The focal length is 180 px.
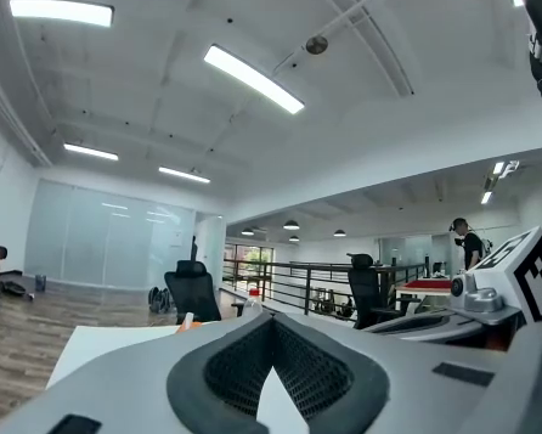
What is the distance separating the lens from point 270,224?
5.426 metres

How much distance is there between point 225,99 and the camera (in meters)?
3.028

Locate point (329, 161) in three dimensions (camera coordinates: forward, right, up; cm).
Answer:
(313.7, 105.2, 100.8)

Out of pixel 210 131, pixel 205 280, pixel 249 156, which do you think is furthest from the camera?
pixel 249 156

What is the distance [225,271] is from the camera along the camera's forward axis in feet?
17.545

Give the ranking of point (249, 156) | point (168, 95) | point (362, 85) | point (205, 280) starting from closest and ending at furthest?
point (205, 280)
point (362, 85)
point (168, 95)
point (249, 156)

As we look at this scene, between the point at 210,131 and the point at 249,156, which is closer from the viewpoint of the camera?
the point at 210,131

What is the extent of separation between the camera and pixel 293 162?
3875 millimetres

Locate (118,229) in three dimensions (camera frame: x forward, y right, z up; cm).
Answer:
(382.8, -382.9, -27.7)

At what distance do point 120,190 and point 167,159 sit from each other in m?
1.541

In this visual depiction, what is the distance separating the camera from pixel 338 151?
3015 mm

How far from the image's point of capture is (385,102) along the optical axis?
2.360 m

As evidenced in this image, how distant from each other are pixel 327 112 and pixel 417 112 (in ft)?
5.140

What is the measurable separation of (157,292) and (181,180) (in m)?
3.422

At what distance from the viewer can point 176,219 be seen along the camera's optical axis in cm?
488.6

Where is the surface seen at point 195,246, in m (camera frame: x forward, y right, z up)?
(5.079, -2.216, -0.844)

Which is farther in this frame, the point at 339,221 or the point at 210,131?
the point at 339,221

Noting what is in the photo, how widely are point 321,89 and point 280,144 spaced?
1.741 meters

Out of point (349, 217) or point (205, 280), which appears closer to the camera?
point (205, 280)

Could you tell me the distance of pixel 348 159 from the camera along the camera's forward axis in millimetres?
2842

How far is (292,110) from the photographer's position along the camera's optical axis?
2091mm

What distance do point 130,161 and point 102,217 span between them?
5.606 feet

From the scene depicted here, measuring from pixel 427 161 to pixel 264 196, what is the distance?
11.225ft
